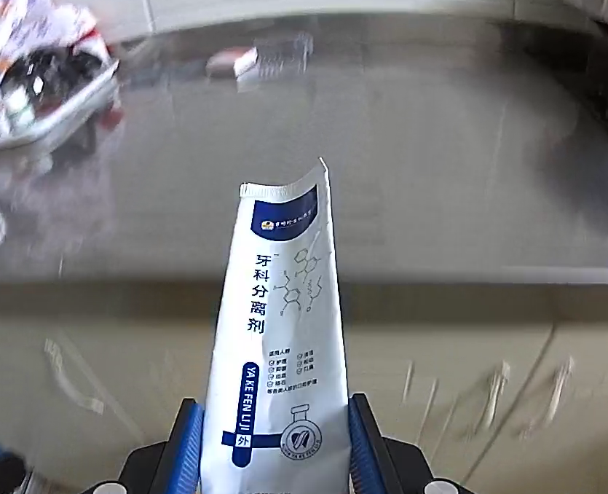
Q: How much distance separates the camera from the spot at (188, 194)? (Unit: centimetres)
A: 33.8 cm
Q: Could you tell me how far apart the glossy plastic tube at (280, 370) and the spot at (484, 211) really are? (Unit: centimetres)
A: 22.5 cm
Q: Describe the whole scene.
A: A gripper with black and blue fingers holds a white tube with dark blue printing in front of a shiny grey metal counter. A tray of assorted items sits at the left of the counter, and a small pink and white object lies towards the back. Below the counter are cream-coloured cabinets with curved handles.
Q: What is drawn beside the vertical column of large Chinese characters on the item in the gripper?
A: There are thin line drawings that look like chemical structures.
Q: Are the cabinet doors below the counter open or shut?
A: Shut
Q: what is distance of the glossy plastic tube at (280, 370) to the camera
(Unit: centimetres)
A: 12.1 cm
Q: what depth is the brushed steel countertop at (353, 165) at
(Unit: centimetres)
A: 35.0 cm
